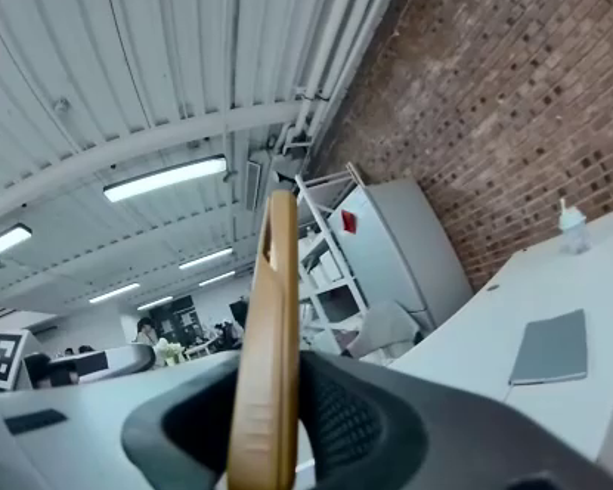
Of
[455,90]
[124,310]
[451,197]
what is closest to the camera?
[455,90]

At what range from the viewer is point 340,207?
166.2 centimetres

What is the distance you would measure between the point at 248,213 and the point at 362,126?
2784 mm

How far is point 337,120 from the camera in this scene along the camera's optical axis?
2.260 meters

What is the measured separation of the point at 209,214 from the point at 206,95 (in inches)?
89.75

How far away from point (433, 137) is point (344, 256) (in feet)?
3.737

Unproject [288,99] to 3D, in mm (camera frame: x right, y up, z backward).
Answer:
(-170, 1656, -2255)

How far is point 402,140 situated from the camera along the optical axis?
168.7cm

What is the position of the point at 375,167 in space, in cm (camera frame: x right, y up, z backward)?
(67.8, 74.1, -206.0)

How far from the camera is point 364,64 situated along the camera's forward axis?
5.390ft

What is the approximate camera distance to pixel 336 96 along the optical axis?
1.884 metres

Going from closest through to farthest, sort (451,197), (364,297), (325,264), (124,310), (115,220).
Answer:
1. (451,197)
2. (364,297)
3. (325,264)
4. (115,220)
5. (124,310)

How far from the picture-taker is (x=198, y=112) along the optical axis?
184.1 cm

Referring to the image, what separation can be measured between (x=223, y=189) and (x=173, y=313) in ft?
10.662

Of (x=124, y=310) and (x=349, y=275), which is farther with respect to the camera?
(x=124, y=310)

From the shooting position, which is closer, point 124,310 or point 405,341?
point 405,341

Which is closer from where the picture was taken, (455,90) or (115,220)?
(455,90)

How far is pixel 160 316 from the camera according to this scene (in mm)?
4345

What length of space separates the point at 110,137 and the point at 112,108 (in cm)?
35.1

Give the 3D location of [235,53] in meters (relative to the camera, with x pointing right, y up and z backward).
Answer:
(-0.561, 1.635, -1.475)

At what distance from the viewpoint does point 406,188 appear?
157.4 cm

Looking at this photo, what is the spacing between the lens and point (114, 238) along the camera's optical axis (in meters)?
2.938

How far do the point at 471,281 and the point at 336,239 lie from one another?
1.130 metres
